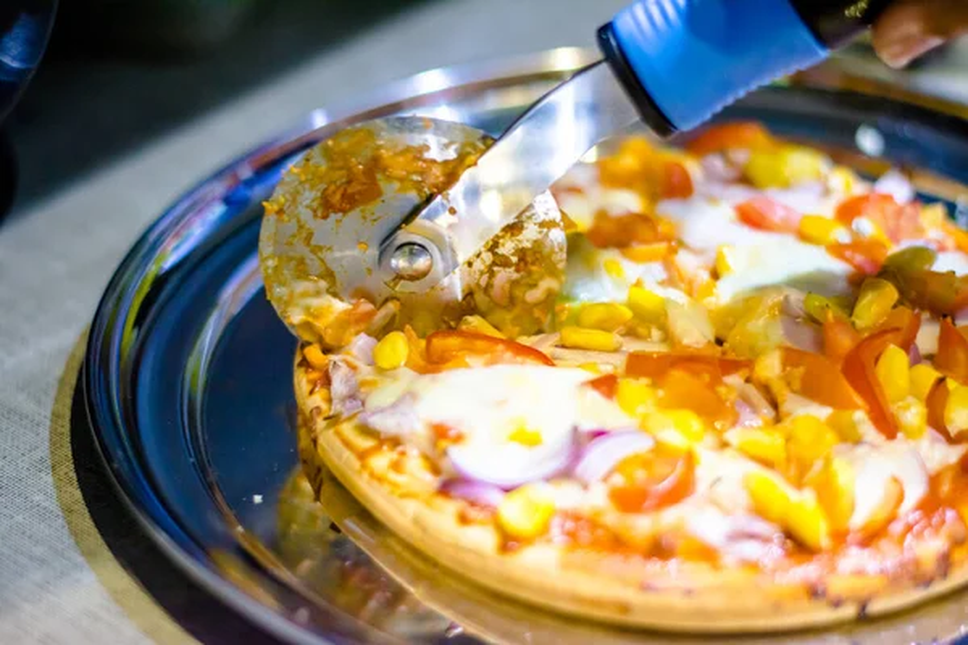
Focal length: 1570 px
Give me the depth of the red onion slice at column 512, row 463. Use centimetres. Approx. 30.2 cm.
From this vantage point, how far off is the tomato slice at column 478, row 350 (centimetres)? Approx. 32.6 cm.
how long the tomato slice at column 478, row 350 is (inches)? Approx. 1.1 in.
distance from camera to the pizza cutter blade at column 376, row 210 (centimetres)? Approx. 34.5 cm.
